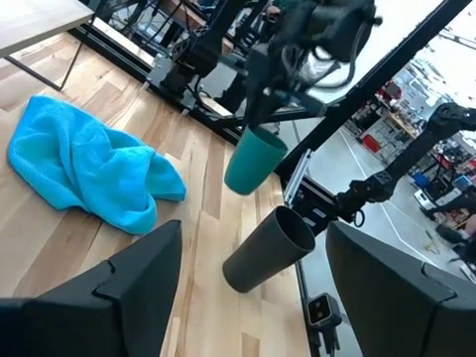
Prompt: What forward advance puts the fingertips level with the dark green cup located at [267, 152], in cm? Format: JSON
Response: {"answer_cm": 39.2}

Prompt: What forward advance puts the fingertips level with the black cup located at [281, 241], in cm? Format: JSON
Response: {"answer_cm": 26.8}

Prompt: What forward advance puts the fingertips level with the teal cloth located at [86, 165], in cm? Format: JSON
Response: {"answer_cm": 29.2}

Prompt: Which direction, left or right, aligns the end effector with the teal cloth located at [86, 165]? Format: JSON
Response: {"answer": "left"}

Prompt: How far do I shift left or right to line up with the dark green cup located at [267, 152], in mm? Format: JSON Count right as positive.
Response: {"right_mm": 45}

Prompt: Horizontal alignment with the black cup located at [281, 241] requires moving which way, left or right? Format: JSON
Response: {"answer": "right"}

